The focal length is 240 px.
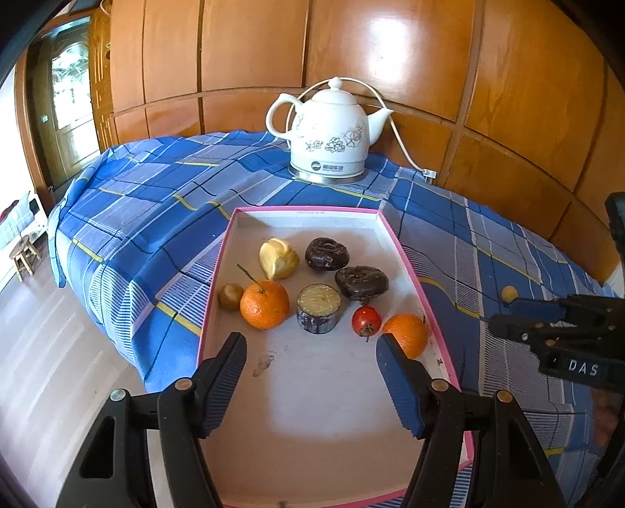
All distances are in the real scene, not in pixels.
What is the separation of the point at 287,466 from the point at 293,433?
2.6cm

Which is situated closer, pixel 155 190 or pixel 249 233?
pixel 249 233

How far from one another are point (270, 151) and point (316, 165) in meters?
0.168

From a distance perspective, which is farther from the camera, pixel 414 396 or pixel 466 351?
pixel 466 351

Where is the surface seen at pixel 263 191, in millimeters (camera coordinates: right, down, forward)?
(-77, -134, 377)

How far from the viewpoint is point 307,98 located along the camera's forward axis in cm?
48.7

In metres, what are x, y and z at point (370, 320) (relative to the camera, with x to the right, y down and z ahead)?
(0.048, 0.039, 0.189)

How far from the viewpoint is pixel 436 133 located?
42.9 cm

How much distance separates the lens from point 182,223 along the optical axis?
0.879 ft

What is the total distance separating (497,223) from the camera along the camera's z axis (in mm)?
404

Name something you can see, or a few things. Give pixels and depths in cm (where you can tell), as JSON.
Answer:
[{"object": "red fruit", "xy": [366, 319], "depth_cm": 18.9}, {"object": "small brown kiwi", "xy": [231, 297], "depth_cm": 19.8}, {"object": "small stool", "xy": [21, 254]}, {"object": "white ceramic kettle", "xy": [330, 135], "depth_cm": 35.0}, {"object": "pink-rimmed white tray", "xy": [219, 266], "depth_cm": 21.7}, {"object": "cut cylinder", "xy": [318, 308], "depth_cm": 18.9}]

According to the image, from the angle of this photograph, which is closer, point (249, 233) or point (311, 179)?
point (249, 233)

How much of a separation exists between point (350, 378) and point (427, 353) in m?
0.074

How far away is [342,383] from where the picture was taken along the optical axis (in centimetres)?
17.2

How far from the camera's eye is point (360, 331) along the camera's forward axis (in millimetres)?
190

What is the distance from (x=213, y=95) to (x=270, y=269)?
698mm

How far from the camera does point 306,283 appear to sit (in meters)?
0.241

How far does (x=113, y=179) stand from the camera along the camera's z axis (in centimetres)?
44.0
